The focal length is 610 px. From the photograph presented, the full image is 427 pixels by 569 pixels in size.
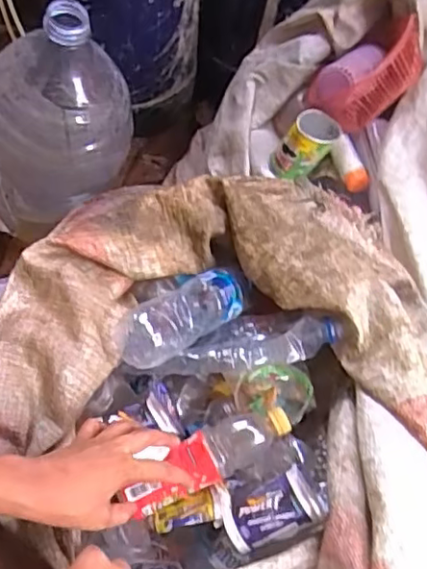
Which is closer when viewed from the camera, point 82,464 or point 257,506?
point 82,464

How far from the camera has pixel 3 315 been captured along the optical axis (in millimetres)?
650

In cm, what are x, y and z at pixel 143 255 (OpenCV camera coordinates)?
(-8.2, -3.2, 70.2)

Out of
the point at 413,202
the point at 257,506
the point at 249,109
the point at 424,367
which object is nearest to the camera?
the point at 257,506

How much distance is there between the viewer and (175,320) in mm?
640

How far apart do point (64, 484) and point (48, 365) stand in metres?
0.170

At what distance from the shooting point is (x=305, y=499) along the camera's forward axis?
58.1 centimetres

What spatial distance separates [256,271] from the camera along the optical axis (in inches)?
27.97

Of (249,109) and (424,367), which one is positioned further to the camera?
(249,109)

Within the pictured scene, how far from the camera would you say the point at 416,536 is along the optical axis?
1.852ft

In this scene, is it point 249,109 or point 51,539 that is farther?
point 249,109

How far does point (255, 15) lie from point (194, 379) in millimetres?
843

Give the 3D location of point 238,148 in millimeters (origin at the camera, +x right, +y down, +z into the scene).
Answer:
(39, -229, 1056)

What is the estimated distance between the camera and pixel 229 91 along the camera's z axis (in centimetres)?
114.2

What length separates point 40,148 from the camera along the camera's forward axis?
919 mm

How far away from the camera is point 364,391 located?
2.175 feet

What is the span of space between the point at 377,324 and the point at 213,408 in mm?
213

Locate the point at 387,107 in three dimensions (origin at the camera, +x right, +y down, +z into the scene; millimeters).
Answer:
(264, -270, 972)

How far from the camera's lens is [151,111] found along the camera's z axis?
1.337 metres

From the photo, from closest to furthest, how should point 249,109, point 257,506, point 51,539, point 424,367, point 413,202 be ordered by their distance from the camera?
point 51,539, point 257,506, point 424,367, point 413,202, point 249,109

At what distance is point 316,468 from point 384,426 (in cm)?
10.3

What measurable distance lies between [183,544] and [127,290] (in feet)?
0.981

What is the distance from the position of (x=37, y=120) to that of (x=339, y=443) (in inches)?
24.12
